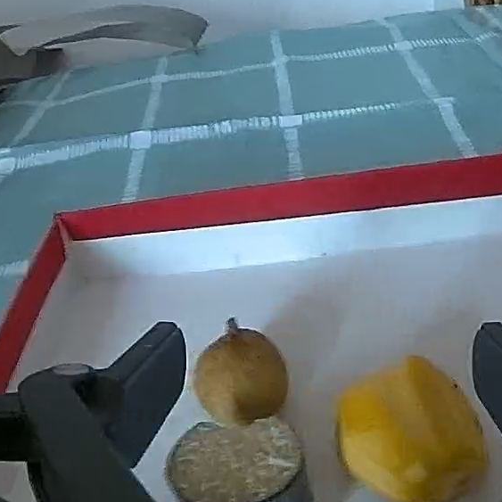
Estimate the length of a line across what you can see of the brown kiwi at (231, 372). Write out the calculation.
True size ≈ 3.0 cm
Edge pixels: (204, 349), (280, 413)
Apparent size = √((280 − 204)² + (413 − 349)²) = 99 px
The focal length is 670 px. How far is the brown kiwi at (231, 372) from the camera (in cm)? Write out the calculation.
Distance from the camera = focal length × true size ÷ apparent size = 670 × 3.0 ÷ 99 = 20.3 cm
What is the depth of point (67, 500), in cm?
6.6
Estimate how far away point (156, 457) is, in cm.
19.6
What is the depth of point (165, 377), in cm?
12.6
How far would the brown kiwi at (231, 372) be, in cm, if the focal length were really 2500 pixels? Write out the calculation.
Distance from the camera = focal length × true size ÷ apparent size = 2500 × 3.0 ÷ 99 = 75.8 cm
